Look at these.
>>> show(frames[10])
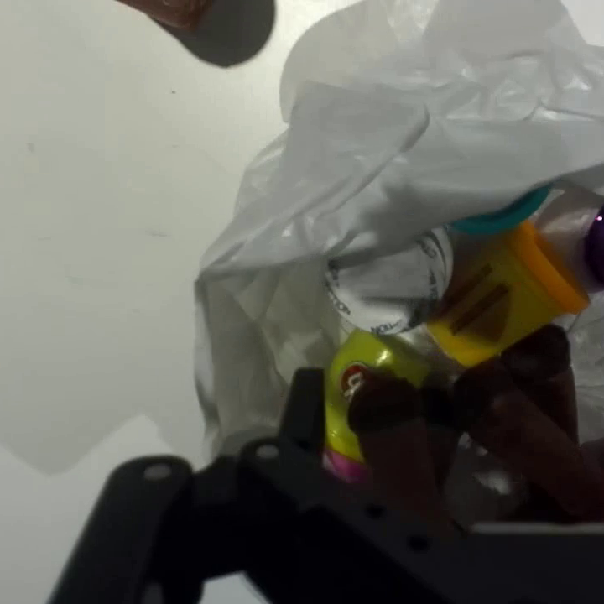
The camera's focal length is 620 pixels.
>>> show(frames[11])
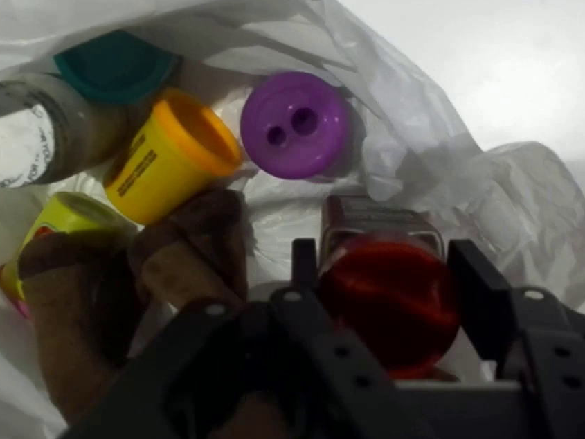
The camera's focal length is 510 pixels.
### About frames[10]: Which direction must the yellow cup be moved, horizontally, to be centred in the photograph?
left

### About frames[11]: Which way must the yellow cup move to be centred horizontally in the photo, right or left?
right

